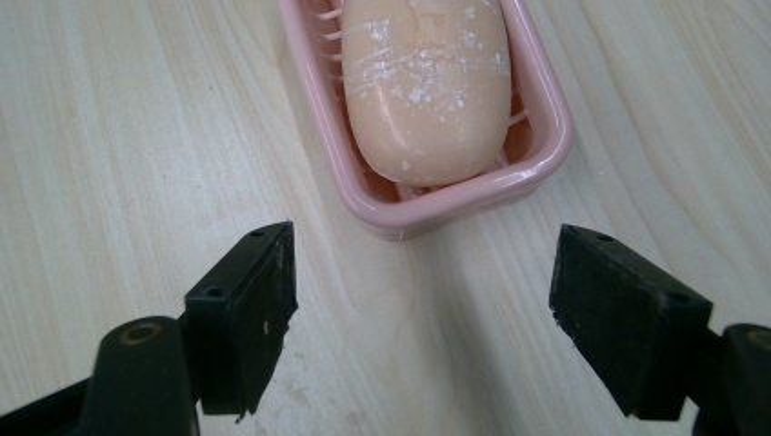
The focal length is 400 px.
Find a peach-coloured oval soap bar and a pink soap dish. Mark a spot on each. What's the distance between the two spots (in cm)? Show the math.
Peach-coloured oval soap bar: pixel (426, 68), depth ≈ 12.3 cm
Pink soap dish: pixel (400, 211), depth ≈ 12.9 cm
Offset across the image ≈ 4.6 cm
Depth offset = 12.9 − 12.3 = 0.6 cm
Distance = √(offset across the image² + depth offset²) = √(4.6² + 0.6²) = 4.6 cm
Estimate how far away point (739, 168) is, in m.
0.16
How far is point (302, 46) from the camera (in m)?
0.14
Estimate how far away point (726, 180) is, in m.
0.16
